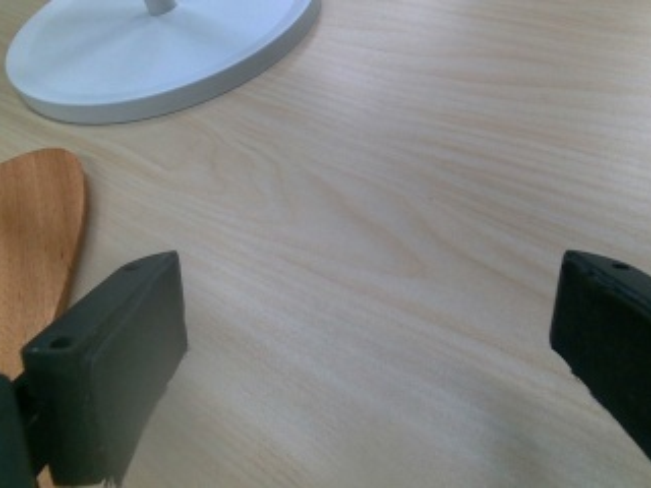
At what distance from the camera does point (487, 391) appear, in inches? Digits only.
5.0
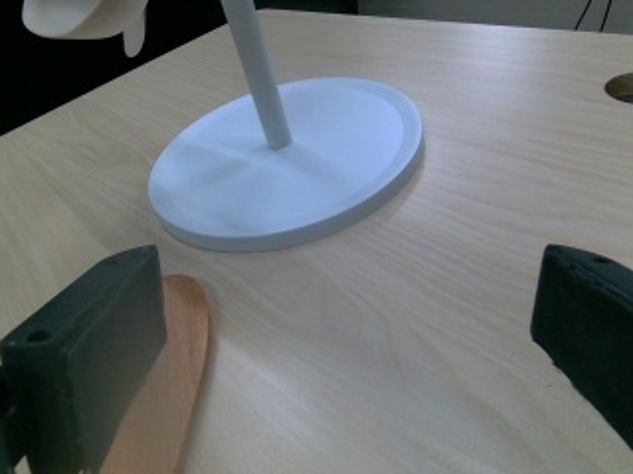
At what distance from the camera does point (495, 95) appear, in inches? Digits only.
12.8
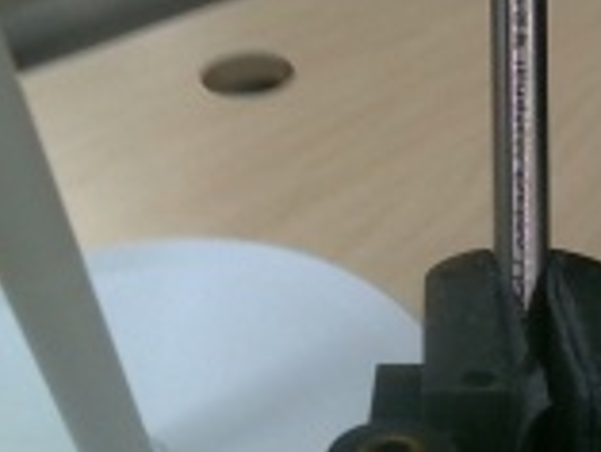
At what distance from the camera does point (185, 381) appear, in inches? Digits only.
10.9
